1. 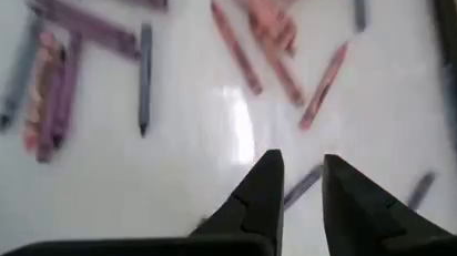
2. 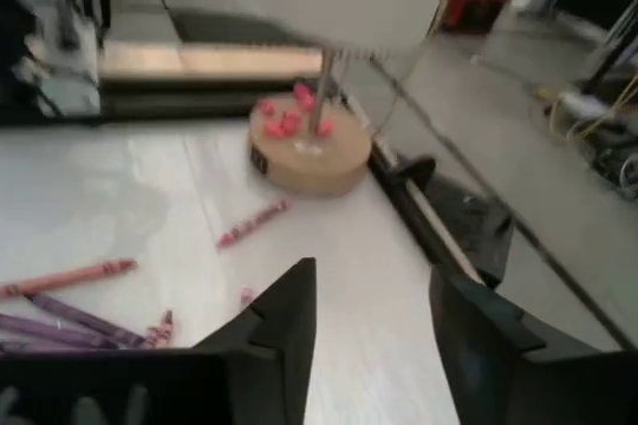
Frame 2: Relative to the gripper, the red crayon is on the left.
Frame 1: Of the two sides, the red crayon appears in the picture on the right.
